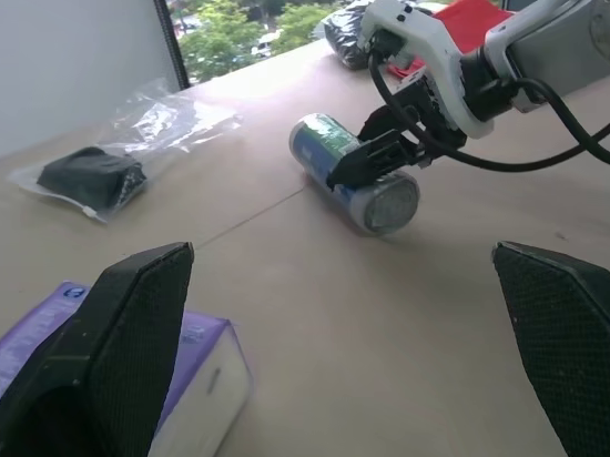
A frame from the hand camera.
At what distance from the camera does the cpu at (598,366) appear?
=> not in the image
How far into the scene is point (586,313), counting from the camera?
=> 0.07 m
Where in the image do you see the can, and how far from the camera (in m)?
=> (328,158), 0.38 m
